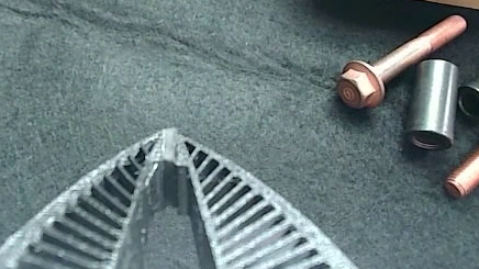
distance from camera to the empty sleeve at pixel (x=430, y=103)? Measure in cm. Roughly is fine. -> About 21 cm
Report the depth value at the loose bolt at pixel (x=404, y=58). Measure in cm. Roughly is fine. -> About 22 cm
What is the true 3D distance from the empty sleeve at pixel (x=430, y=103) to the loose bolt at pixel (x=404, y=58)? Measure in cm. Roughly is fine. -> About 2 cm
